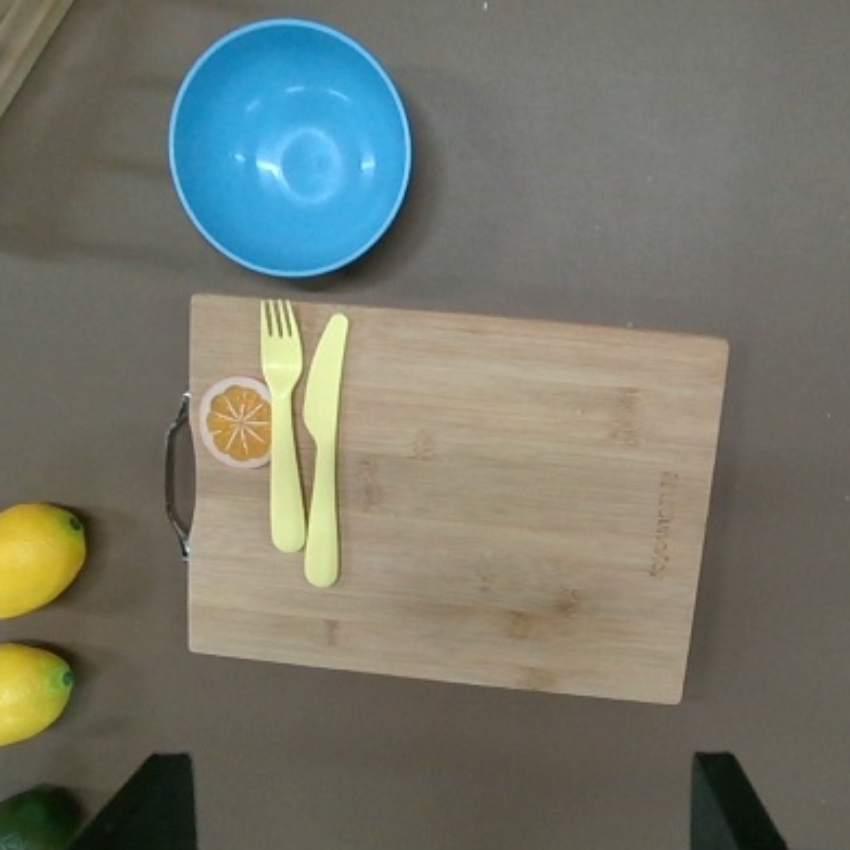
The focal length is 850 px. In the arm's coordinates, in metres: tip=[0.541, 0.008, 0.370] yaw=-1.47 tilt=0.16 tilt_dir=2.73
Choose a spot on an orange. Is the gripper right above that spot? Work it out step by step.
Orange: pixel (238, 427)
Spot straight below the gripper: (526, 423)
Gap right in the image ≈ -0.180 m
Gap up in the image ≈ -0.001 m
Image right, in the arm's axes = (cos(yaw), sin(yaw)) = (cos(-1.47), sin(-1.47)) = (0.101, -0.995)
Image up, in the arm's axes = (-sin(yaw), cos(yaw)) = (0.995, 0.101)
Move = gap right × image right + gap up × image up = -0.180 × (0.101, -0.995) + (-0.001) × (0.995, 0.101) = (-0.019, 0.179) m
Target = tip + move = (0.541, 0.008) + (-0.019, 0.179) = (0.522, 0.187) m
Distance to move = √((-0.019)² + 0.179²) = 0.180 m
Lined up (within 0.02 m)? 0.180 ≥ 0.02, so no
